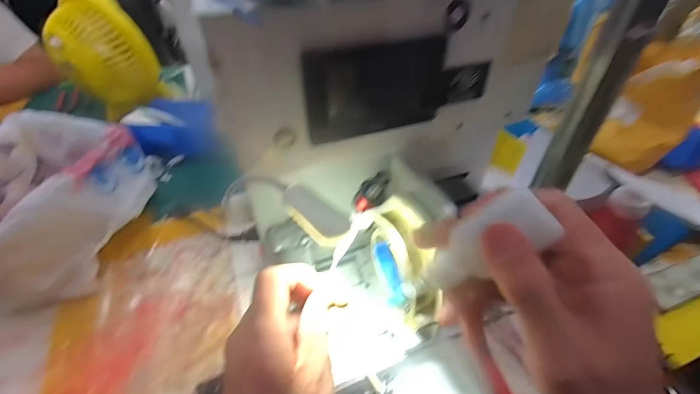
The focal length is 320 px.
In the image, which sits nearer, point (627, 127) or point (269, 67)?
point (269, 67)

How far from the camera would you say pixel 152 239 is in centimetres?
52.3

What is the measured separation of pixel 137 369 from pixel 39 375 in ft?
0.365

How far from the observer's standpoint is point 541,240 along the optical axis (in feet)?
0.567

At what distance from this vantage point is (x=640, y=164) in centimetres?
61.2

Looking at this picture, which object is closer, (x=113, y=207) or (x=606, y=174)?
(x=606, y=174)

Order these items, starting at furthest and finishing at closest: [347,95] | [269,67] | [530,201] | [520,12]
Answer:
[520,12] > [347,95] > [269,67] > [530,201]

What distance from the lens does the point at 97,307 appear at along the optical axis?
437 millimetres

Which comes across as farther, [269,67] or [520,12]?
[520,12]

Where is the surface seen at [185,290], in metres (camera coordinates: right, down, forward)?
(-0.230, 0.130, 0.452)

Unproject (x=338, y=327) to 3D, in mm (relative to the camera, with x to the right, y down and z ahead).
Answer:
(-13, 151, 377)

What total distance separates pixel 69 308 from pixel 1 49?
4.206 ft

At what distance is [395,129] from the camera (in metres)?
0.328

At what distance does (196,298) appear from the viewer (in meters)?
0.442

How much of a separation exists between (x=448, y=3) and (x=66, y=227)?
1.702 ft

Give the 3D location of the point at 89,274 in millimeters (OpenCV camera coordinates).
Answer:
(-355, 106, 442)

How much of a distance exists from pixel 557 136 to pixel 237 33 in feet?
1.034

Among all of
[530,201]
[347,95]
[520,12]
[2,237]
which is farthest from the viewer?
[2,237]

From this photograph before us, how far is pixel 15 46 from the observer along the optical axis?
1.205 meters

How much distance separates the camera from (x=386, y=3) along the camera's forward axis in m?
0.260

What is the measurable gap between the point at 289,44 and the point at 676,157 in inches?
28.67

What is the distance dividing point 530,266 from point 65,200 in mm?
532

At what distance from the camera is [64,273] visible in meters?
0.426
